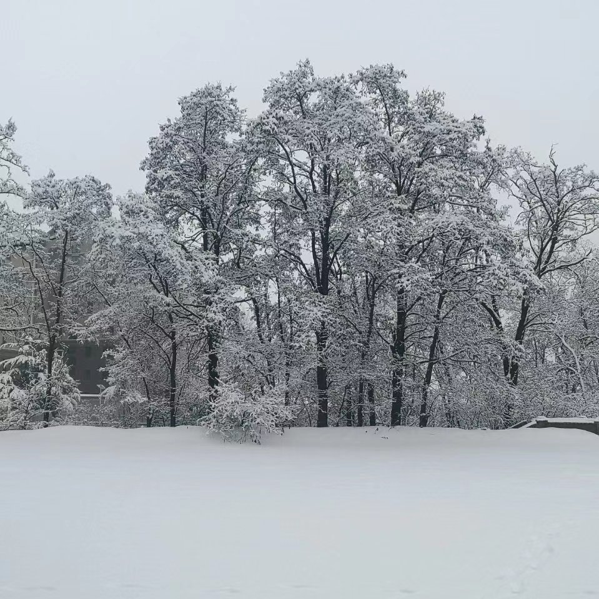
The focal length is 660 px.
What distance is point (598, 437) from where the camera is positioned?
1867 cm

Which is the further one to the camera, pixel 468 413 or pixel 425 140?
pixel 468 413

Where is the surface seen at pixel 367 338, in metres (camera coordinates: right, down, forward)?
(2.30, 1.31, 22.36)

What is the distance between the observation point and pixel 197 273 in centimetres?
2123

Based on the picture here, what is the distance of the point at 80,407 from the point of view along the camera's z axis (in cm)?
2984

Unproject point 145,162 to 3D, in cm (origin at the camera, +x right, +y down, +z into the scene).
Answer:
(-551, -493, 2377)

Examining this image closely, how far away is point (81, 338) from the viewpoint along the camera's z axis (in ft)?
90.6

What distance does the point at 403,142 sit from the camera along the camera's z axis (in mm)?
21312

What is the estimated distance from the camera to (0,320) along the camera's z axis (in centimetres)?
2947

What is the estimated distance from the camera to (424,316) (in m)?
22.4

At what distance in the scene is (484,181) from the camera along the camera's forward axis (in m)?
25.2

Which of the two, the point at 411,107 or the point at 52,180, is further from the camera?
the point at 52,180

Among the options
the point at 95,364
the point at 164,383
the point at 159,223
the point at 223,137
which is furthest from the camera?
the point at 95,364

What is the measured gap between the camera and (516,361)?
22766 mm

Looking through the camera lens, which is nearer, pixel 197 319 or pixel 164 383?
pixel 197 319

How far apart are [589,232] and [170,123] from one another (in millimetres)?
16071

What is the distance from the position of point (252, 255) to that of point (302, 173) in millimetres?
3595

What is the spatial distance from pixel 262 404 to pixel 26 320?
710 inches

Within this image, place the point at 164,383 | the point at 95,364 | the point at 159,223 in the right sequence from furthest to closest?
the point at 95,364, the point at 164,383, the point at 159,223

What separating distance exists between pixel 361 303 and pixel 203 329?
7.18m

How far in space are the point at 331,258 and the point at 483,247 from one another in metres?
5.39

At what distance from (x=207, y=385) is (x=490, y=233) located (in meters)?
13.3

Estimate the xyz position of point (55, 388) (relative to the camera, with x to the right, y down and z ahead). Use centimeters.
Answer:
(-927, 340, 2522)
